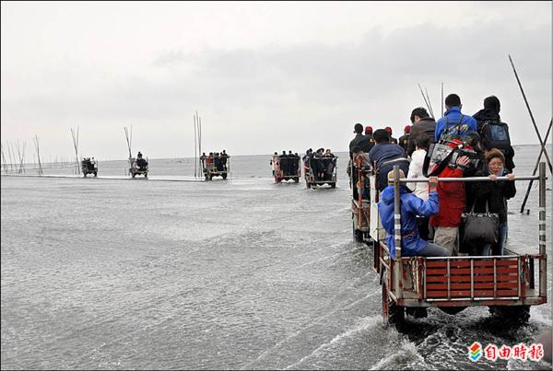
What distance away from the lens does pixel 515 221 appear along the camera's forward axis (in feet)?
52.2

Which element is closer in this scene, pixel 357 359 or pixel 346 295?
pixel 357 359

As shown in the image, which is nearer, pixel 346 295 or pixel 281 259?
pixel 346 295

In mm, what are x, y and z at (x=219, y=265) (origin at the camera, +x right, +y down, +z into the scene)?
(-971, 1374, 10125)

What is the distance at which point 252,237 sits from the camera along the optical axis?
13406 millimetres

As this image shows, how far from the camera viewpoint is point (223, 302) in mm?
7586

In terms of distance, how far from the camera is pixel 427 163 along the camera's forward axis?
5.96 m

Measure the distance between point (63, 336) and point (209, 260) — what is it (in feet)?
14.9

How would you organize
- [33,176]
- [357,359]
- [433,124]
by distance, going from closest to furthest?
[357,359] < [433,124] < [33,176]

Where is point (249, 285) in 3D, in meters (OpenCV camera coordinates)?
(-0.39, 1.45, 8.51)

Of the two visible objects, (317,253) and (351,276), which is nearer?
(351,276)

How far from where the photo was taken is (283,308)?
23.8 feet

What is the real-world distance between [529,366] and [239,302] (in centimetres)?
362

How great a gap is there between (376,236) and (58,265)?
5812 mm

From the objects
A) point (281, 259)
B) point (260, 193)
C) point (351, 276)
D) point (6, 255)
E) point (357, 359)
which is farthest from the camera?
point (260, 193)

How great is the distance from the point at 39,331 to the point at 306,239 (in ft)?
23.9

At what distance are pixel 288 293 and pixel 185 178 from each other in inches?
1710

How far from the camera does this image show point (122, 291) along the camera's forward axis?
8.30 meters

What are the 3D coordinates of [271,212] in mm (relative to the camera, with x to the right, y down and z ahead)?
(-162, 855, 18906)

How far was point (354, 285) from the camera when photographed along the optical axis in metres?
8.30

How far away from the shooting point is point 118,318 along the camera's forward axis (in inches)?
270

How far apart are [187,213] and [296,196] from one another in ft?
22.9

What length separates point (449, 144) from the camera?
5.81m
